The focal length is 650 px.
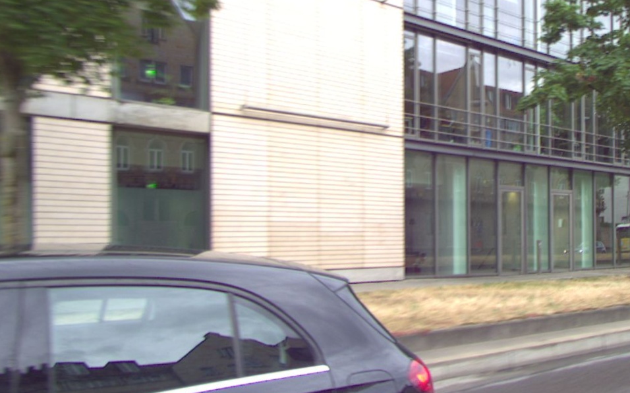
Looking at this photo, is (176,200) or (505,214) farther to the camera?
(505,214)

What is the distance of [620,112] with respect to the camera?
18793mm

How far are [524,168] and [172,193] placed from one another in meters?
12.8

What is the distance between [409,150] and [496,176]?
403 cm

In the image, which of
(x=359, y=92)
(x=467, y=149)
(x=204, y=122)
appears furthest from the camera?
(x=467, y=149)

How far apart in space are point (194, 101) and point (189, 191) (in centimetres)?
207

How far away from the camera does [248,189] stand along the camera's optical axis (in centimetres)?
1606

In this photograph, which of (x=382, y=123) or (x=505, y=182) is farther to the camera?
(x=505, y=182)

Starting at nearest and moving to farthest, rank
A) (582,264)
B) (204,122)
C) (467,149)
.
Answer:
(204,122)
(467,149)
(582,264)

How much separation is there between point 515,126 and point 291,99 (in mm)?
11040

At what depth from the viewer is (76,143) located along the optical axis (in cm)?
1396

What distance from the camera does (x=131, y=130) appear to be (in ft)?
52.1

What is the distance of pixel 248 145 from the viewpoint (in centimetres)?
1612

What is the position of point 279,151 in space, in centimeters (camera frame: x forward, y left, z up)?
(1660, 84, 106)

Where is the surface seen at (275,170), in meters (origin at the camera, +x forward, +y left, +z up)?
(16.54, 0.96, 0.62)

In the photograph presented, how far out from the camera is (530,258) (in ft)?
79.1

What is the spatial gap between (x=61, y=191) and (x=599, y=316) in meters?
10.5

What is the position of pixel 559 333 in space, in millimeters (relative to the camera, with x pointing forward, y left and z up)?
(7680, -2997, -1615)

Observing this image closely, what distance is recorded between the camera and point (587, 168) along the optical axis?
25.3 m

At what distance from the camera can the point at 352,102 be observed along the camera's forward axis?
18.0m

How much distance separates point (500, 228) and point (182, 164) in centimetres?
1090

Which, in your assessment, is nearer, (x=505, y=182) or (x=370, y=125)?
(x=370, y=125)

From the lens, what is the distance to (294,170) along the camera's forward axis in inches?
663
